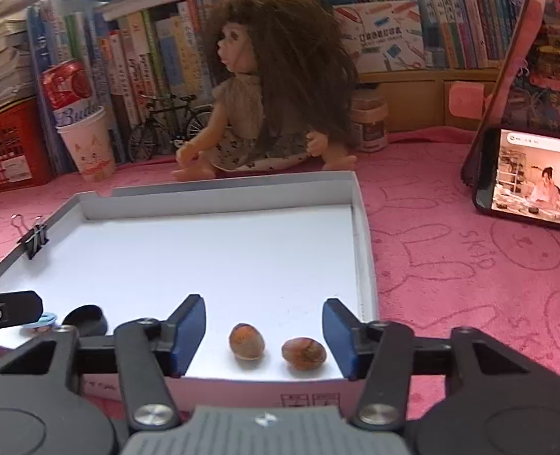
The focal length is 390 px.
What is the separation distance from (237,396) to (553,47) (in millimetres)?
362

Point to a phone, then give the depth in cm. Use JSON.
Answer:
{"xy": [557, 185], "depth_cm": 27.0}

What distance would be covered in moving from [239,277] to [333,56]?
0.832ft

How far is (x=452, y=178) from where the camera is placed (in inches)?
15.20

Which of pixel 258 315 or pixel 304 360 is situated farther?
pixel 258 315

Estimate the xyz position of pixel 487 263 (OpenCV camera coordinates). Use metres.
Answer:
(0.155, 0.028, 0.259)

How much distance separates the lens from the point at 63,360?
0.227 ft

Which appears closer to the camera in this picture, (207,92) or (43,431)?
(43,431)

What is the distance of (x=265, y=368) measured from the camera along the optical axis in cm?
20.9

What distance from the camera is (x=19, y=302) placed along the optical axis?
0.179m

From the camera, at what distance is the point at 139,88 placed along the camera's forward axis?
1.800 ft

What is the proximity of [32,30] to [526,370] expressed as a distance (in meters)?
0.690

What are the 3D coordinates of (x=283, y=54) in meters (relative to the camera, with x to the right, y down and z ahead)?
(0.004, -0.178, 0.371)

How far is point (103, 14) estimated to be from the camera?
48.1cm

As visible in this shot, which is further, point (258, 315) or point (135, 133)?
point (135, 133)

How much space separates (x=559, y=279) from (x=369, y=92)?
1.079 ft

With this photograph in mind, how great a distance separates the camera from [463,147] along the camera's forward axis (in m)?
0.454

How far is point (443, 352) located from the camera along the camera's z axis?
84 mm
